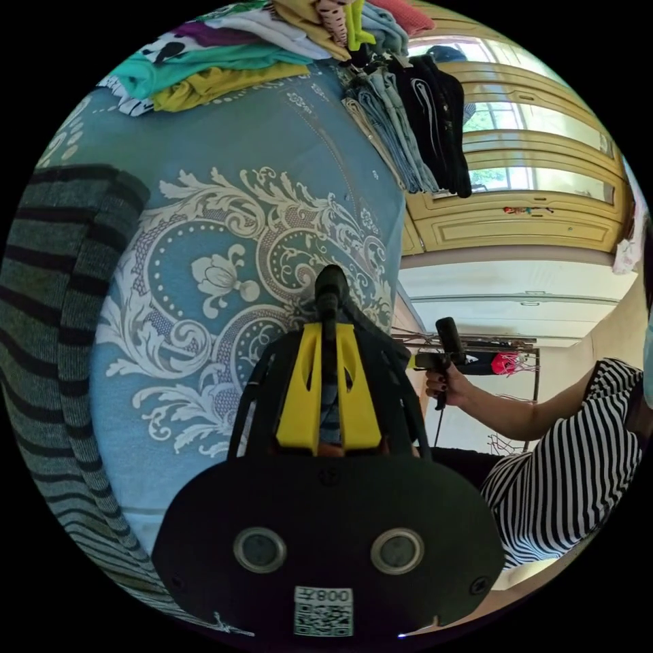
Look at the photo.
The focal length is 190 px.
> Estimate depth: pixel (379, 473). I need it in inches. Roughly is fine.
2 inches
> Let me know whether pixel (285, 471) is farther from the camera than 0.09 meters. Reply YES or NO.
NO
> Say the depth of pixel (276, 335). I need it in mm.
241 millimeters
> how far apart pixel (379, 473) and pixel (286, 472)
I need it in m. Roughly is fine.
0.03 meters
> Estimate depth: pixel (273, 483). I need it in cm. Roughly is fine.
4 centimeters
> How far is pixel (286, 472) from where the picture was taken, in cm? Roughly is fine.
5 centimeters
